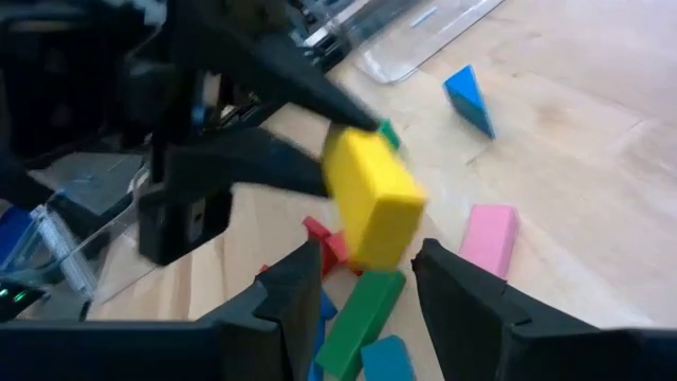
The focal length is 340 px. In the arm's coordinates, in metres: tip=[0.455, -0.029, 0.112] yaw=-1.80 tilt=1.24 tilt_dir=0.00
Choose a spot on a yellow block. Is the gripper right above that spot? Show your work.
Yellow block: at (379, 197)
Where the gripper would land: (374, 250)
Error right in the picture ~ 0.014 m
Error up in the picture ~ -0.003 m
Picture right, in the arm's axes = (cos(yaw), sin(yaw)) = (cos(-1.80), sin(-1.80)) = (-0.227, -0.974)
Picture up, in the arm's axes = (-sin(yaw), cos(yaw)) = (0.974, -0.227)
Move = error right * picture right + error up * picture up = 0.014 * (-0.227, -0.974) + (-0.003) * (0.974, -0.227) = (-0.006, -0.013) m
New position = tip + move = (0.455, -0.029) + (-0.006, -0.013) = (0.449, -0.042) m
Distance to move = sqrt((-0.006)**2 + (-0.013)**2) = 0.014 m
Lined up (within 0.02 m)? 0.014 < 0.02, so yes
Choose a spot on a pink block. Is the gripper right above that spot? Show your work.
Pink block: at (492, 227)
Where the gripper would land: (374, 250)
Error right in the picture ~ 0.028 m
Error up in the picture ~ 0.066 m
Picture right, in the arm's axes = (cos(yaw), sin(yaw)) = (cos(-1.80), sin(-1.80)) = (-0.227, -0.974)
Picture up, in the arm's axes = (-sin(yaw), cos(yaw)) = (0.974, -0.227)
Move = error right * picture right + error up * picture up = 0.028 * (-0.227, -0.974) + 0.066 * (0.974, -0.227) = (0.058, -0.042) m
New position = tip + move = (0.455, -0.029) + (0.058, -0.042) = (0.513, -0.071) m
Distance to move = sqrt(0.058**2 + (-0.042)**2) = 0.072 m
Lined up (within 0.02 m)? 0.072 >= 0.02, so no
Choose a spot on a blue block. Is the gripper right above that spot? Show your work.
Blue block: at (386, 361)
Where the gripper would land: (374, 250)
Error right in the picture ~ -0.048 m, after correcting for the viewing angle (in raw pixels, the point is right of the landing spot)
Error up in the picture ~ 0.005 m, after correcting for the viewing angle (in raw pixels, the point is below the landing spot)
Picture right, in the arm's axes = (cos(yaw), sin(yaw)) = (cos(-1.80), sin(-1.80)) = (-0.227, -0.974)
Picture up, in the arm's axes = (-sin(yaw), cos(yaw)) = (0.974, -0.227)
Move = error right * picture right + error up * picture up = -0.048 * (-0.227, -0.974) + 0.005 * (0.974, -0.227) = (0.016, 0.046) m
New position = tip + move = (0.455, -0.029) + (0.016, 0.046) = (0.471, 0.017) m
Distance to move = sqrt(0.016**2 + 0.046**2) = 0.049 m
Lined up (within 0.02 m)? 0.049 >= 0.02, so no
